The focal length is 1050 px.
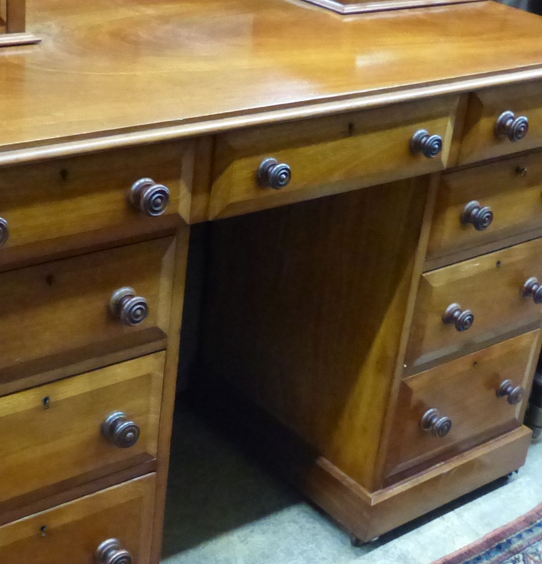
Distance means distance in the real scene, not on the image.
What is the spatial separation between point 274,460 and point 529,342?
536 mm

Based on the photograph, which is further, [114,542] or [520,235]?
[520,235]

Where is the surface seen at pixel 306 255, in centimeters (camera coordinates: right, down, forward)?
(6, -5, 187)

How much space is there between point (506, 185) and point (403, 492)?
0.58m

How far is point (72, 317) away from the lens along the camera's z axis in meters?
1.26

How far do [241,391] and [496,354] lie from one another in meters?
0.51

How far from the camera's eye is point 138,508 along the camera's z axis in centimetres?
148

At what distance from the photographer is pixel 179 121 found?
121 cm

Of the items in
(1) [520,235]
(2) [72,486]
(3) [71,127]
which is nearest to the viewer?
(3) [71,127]

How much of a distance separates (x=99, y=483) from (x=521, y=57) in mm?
909

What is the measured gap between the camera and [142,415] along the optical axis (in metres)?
1.41

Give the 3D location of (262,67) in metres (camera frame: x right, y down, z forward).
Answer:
(-0.01, -0.29, 1.43)

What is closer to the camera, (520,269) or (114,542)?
(114,542)

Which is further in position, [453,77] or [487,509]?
[487,509]

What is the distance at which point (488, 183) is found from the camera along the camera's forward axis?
1.70 meters

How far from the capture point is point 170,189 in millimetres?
1255

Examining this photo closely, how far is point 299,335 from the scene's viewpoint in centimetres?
193

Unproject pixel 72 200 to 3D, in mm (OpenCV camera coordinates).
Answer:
(-224, -92, 1170)

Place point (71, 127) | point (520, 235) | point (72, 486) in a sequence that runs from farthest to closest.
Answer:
point (520, 235) → point (72, 486) → point (71, 127)

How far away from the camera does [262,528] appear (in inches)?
75.6

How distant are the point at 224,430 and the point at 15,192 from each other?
1.14 meters

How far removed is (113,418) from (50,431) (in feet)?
0.29

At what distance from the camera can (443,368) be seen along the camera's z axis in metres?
1.83
